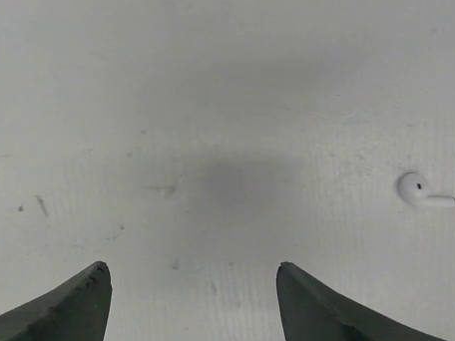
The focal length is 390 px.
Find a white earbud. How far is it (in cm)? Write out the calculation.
Pixel: (414, 191)
Edge pixels: (400, 179), (441, 207)
Size in pixels = sqrt((441 - 400)^2 + (207 - 179)^2) = 50 px
Real size ≈ 2.9 cm
Distance = focal length * real size / size in pixels = 390 * 2.9 / 50 = 22.6 cm
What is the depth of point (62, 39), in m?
0.24
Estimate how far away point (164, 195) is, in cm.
24.7
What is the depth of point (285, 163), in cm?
23.2
